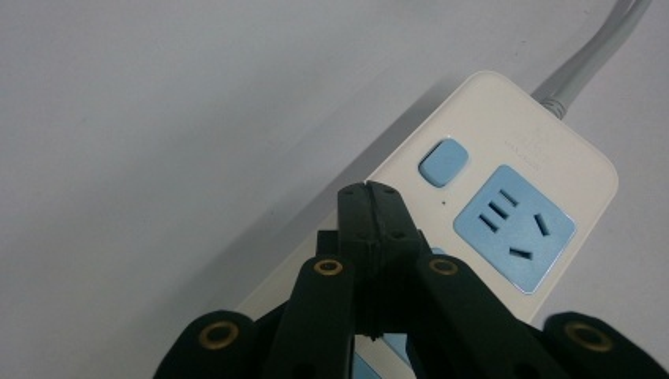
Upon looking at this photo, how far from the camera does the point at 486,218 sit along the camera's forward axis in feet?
0.384

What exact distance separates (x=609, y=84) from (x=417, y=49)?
10.3 centimetres

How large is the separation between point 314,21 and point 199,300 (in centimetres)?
14.1

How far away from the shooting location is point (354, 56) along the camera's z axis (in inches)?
6.63

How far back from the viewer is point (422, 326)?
66 mm

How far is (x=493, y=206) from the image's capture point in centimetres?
11.8

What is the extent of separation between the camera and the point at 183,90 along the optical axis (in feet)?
0.505

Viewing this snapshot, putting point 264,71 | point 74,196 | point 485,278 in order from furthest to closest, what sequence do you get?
point 264,71 > point 74,196 > point 485,278

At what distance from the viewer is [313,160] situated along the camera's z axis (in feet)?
0.488

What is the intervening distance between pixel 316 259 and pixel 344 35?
13.6cm

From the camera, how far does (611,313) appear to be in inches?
5.42

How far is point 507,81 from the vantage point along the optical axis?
13.6 centimetres

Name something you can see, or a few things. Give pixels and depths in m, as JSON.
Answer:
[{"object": "blue switch", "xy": [444, 161], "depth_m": 0.122}, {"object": "blue socket", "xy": [515, 226], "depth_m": 0.117}]

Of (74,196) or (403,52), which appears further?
(403,52)

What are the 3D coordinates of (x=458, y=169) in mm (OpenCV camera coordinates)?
(45, -7, 122)

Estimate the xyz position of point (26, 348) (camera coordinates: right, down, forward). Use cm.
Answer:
(-10.6, 5.5, 11.8)

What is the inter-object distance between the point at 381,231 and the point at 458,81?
122mm

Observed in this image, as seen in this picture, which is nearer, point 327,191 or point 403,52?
point 327,191
